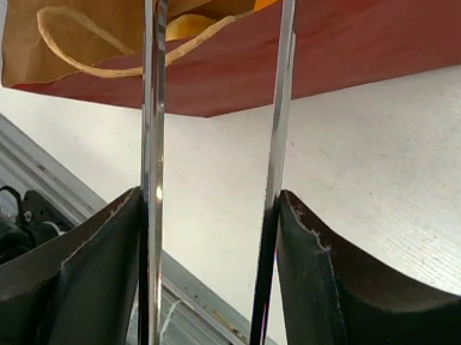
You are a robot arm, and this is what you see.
you're the gripper. is the bag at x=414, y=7 less than 80 millimetres from your fingertips? No
